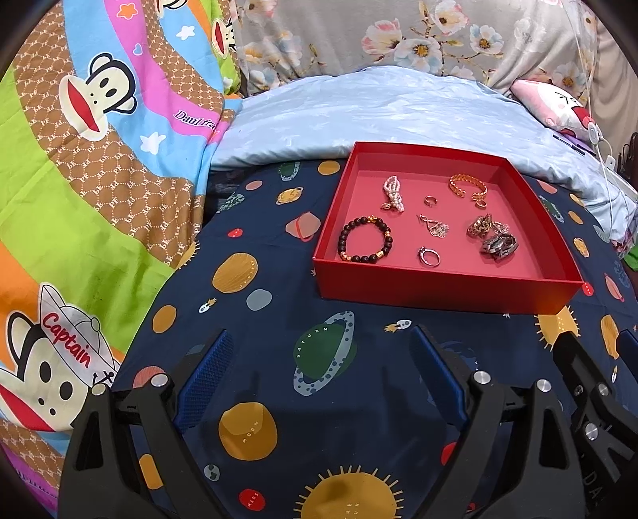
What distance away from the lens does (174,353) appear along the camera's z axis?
18.7cm

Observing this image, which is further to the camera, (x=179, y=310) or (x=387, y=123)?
(x=387, y=123)

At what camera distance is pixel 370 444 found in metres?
0.125

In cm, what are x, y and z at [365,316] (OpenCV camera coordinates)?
(3.7, 4.5, 19.0)

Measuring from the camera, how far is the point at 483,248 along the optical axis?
215mm

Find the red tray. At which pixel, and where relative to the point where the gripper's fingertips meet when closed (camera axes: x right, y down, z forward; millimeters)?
[438,285], offset (85, -16, 30)

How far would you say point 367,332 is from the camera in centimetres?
18.1

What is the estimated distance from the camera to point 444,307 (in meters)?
0.178

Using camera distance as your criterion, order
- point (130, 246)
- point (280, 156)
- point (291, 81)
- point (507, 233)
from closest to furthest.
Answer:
point (507, 233) → point (130, 246) → point (280, 156) → point (291, 81)

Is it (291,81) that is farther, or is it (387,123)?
(291,81)

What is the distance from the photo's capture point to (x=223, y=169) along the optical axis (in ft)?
1.350

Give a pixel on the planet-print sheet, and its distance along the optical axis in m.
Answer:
[278,319], 0.203 m

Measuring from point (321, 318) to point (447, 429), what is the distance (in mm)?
133

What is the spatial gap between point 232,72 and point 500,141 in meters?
0.916

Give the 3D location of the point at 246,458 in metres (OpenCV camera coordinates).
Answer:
(-0.051, 0.139, 0.124)

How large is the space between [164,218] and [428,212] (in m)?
0.386

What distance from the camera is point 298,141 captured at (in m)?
0.382

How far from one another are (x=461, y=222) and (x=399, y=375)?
0.193m

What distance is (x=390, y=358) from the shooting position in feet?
0.543
